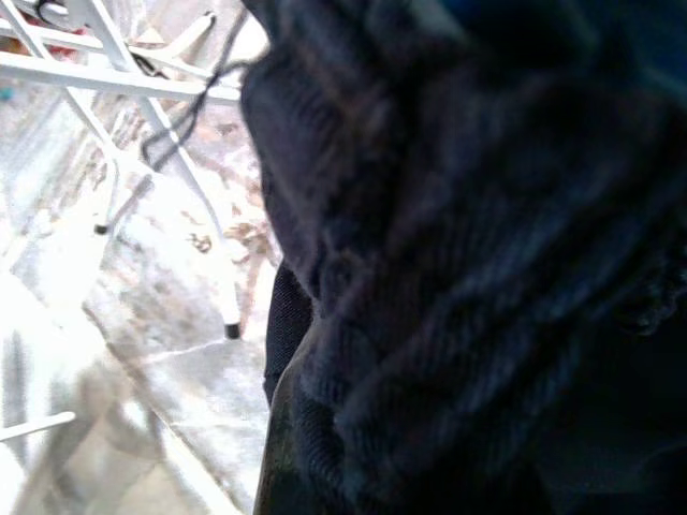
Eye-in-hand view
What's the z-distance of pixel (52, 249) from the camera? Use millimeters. It's about 1148 mm away.
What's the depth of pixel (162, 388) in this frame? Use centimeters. Looks like 90.2 cm.
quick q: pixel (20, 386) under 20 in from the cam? no
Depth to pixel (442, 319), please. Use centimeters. The camera is 6.1 cm from pixel (442, 319).
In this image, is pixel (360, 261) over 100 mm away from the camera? no
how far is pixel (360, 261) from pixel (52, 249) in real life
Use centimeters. 133.9 cm or so.
